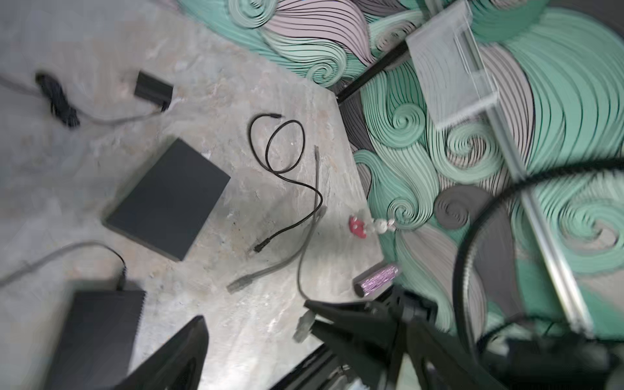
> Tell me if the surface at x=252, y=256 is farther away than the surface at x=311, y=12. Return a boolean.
False
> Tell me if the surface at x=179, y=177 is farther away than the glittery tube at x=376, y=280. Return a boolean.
False
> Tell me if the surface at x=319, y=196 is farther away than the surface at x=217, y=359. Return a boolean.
True
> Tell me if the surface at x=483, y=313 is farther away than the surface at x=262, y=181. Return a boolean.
True
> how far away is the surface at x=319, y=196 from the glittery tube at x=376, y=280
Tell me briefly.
Approximately 27.4 cm.
